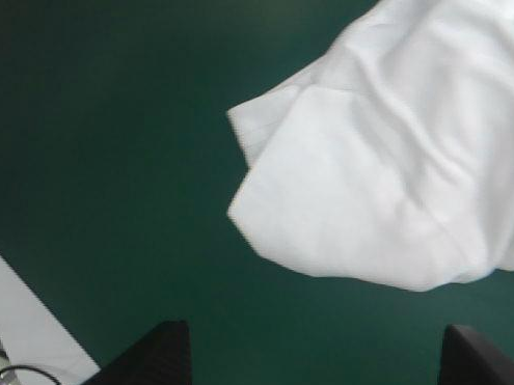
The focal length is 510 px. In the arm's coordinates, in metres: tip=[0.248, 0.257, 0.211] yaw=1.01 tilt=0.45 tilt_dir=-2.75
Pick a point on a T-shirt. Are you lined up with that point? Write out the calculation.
T-shirt: pixel (435, 176)
Spot straight below the gripper: (406, 273)
Gap right in the picture ≈ 0.011 m
Gap up in the picture ≈ 0.043 m
Picture right, in the arm's axes = (cos(yaw), sin(yaw)) = (cos(1.01), sin(1.01)) = (0.532, 0.847)
Picture up, in the arm's axes = (-sin(yaw), cos(yaw)) = (-0.847, 0.532)
Move = gap right * picture right + gap up * picture up = 0.011 * (0.532, 0.847) + 0.043 * (-0.847, 0.532) = (-0.031, 0.032) m
Target = tip + move = (0.248, 0.257) + (-0.031, 0.032) = (0.217, 0.289) m
Length of the move = sqrt((-0.031)^2 + 0.032^2) = 0.045 m
Lined up (within 0.02 m)? 0.045 >= 0.02, so no
